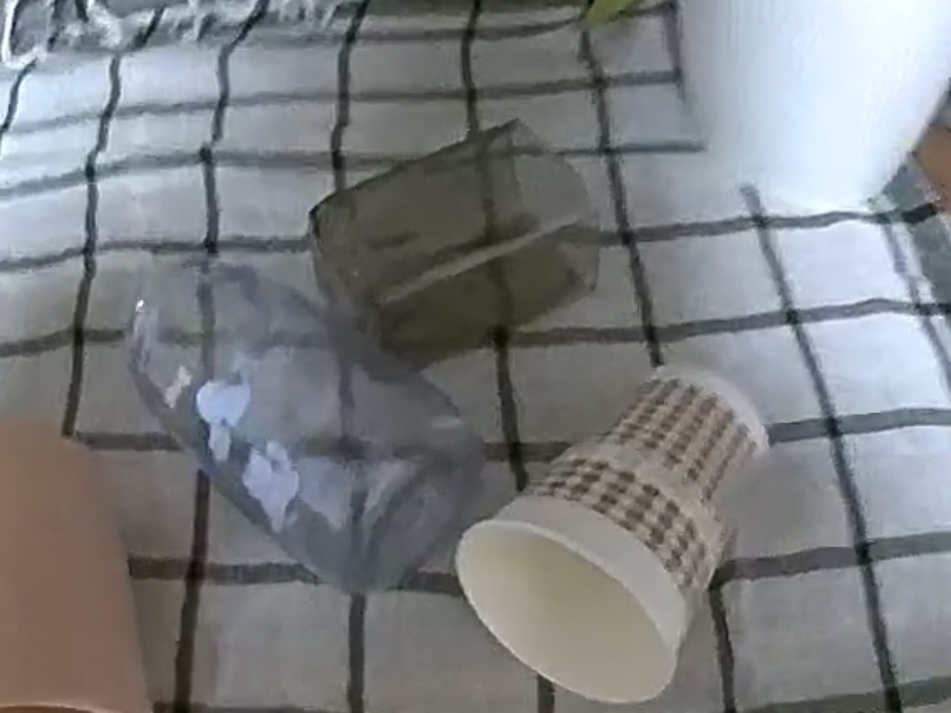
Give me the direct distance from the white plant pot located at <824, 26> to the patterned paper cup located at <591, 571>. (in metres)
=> 0.227
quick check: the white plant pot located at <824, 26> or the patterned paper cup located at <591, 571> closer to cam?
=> patterned paper cup
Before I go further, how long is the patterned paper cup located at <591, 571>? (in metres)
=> 0.102
